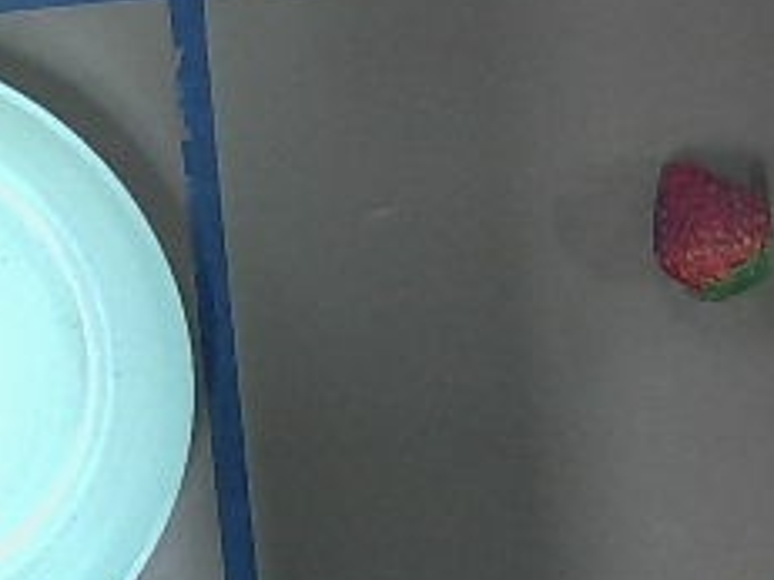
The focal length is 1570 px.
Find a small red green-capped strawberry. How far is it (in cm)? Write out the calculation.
Position in the image: (712, 222)
Endpoints: (713, 176), (713, 300)
Size in pixels = 300 - 176 = 124 px
True size ≈ 3.5 cm
Distance = focal length * true size / size in pixels = 1570 * 3.5 / 124 = 44.3 cm
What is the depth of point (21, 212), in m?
0.443
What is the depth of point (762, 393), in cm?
46.6
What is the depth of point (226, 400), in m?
0.464
